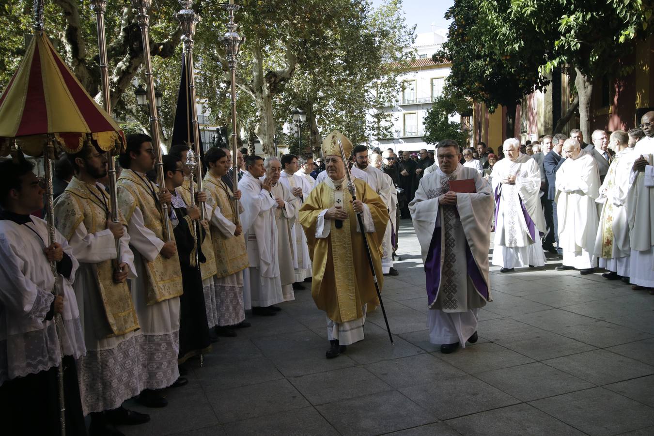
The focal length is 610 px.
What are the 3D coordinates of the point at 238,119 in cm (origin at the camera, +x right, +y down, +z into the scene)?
(-423, -469, 2881)

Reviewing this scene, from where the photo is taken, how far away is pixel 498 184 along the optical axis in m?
9.87

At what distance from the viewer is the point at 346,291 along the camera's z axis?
5.66 m

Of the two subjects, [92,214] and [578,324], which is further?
[578,324]

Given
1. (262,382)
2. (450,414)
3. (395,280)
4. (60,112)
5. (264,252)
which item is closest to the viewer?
(60,112)

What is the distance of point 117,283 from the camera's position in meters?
4.09

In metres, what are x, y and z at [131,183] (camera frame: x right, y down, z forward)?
(-1.50, -0.26, 4.62)

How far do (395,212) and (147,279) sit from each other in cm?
637

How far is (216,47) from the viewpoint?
61.6 ft

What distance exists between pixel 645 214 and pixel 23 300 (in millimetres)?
7375

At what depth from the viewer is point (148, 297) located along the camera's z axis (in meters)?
4.56

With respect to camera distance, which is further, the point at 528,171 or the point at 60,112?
the point at 528,171

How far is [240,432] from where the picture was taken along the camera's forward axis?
13.1ft

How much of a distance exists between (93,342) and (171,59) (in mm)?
16491

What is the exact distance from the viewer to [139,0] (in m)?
4.68

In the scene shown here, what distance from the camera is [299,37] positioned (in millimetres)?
17562

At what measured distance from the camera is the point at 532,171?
970 cm

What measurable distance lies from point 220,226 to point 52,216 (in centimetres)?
287

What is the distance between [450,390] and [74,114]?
3.25 m

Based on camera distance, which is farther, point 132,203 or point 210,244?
point 210,244

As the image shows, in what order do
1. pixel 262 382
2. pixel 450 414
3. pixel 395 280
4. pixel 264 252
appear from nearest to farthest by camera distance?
1. pixel 450 414
2. pixel 262 382
3. pixel 264 252
4. pixel 395 280

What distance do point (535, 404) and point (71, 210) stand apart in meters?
3.39

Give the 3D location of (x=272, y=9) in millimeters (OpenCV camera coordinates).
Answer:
(-1380, -5270, 15344)
